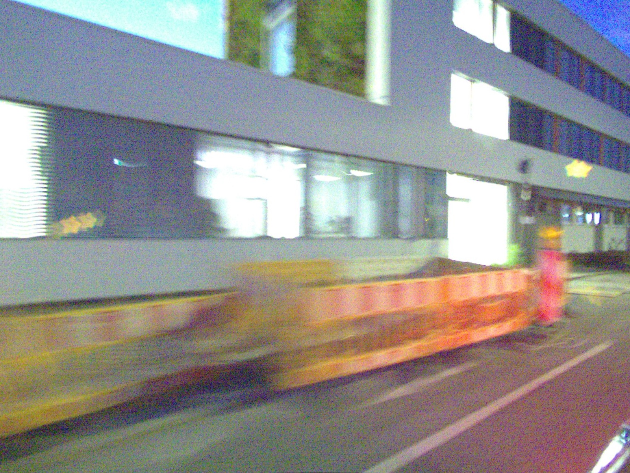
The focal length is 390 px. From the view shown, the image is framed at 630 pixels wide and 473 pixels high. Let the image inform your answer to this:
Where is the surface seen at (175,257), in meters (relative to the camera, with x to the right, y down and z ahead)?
(-2.95, 0.43, 8.34)

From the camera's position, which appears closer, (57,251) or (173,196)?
(57,251)

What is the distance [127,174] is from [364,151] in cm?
633

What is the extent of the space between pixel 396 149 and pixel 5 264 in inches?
390

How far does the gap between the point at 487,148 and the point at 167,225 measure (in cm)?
1214

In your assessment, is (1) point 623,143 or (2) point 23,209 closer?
(2) point 23,209

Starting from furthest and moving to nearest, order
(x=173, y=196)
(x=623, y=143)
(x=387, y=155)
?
1. (x=623, y=143)
2. (x=387, y=155)
3. (x=173, y=196)

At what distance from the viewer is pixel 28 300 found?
6936 mm

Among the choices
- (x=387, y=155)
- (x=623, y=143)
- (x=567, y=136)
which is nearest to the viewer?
(x=387, y=155)

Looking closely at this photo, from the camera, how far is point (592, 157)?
2107cm

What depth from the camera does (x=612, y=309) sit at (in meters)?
7.86

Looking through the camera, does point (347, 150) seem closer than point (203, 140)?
No

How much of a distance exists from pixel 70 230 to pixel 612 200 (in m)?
26.8

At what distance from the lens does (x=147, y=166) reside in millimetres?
8032

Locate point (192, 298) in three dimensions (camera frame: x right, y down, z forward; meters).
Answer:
(-2.47, 1.19, 7.92)

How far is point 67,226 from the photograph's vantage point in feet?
23.9

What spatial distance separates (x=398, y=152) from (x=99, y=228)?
846cm

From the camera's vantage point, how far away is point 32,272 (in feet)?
22.8

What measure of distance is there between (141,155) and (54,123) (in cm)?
152

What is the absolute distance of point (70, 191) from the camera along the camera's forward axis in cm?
734

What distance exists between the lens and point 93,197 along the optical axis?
7.53 metres

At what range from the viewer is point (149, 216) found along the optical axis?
8076 millimetres

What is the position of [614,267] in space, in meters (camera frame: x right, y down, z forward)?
(12.89, 1.29, 16.66)
